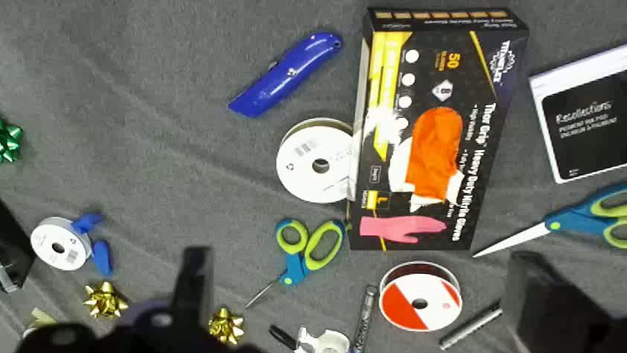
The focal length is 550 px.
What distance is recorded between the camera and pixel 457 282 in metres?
0.702

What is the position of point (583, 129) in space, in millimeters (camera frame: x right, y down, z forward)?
(267, -46, 579)

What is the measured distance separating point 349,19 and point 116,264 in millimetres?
482

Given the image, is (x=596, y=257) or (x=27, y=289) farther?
(x=27, y=289)

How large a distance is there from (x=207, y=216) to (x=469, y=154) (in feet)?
1.108

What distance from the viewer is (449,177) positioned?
0.560 m

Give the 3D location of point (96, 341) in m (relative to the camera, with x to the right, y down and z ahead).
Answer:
(-0.044, 0.033, 0.106)

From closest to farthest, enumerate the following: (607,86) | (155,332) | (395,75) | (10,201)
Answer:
1. (155,332)
2. (395,75)
3. (607,86)
4. (10,201)

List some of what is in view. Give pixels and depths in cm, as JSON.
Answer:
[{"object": "glove box", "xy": [433, 127], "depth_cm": 52.9}, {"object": "white ribbon spool", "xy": [307, 179], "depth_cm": 63.5}, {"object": "blue box cutter", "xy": [285, 77], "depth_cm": 58.2}]

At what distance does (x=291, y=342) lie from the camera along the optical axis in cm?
80.4

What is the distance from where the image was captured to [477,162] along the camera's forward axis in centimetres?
55.6

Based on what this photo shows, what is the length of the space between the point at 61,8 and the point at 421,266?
0.516 metres

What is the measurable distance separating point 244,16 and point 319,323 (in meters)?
0.443

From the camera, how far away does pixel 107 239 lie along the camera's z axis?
0.750 metres

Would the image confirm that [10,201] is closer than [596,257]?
No

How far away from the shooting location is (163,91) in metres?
0.619

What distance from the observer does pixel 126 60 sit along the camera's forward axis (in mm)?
604

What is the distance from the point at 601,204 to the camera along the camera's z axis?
0.632 meters
